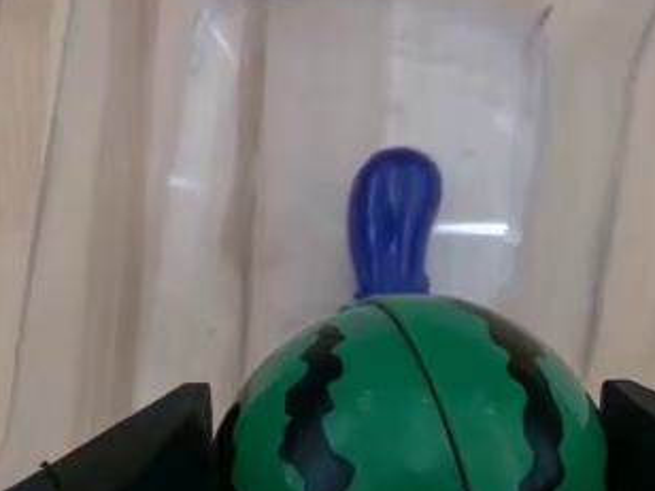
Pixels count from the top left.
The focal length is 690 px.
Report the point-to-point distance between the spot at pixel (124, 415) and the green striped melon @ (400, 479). Approximately 7.9 inches.
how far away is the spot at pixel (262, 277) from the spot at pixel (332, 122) Approximately 2.4 inches.
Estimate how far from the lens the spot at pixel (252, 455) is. Approximately 3.3 inches.
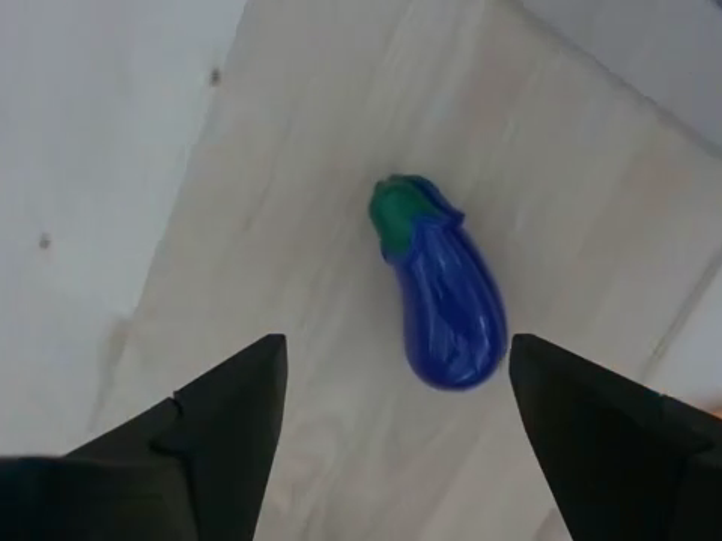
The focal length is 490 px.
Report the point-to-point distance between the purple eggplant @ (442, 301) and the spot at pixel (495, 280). Approximately 1.3 inches.
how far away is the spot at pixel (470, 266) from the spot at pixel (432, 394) Approximately 2.4 inches.
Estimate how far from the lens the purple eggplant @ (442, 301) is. Approximately 6.2 inches.
